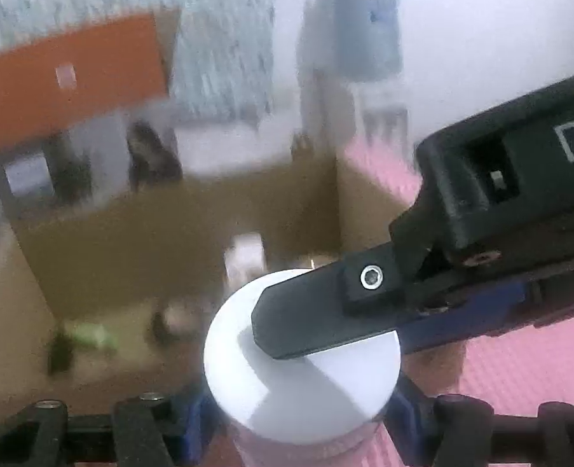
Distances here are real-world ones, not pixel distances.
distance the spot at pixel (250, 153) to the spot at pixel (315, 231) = 4.8 feet
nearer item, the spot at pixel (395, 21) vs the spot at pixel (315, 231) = The spot at pixel (315, 231)
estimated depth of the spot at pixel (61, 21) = 4.7 feet
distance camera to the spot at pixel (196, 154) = 5.9 feet
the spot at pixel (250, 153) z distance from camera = 6.2 feet
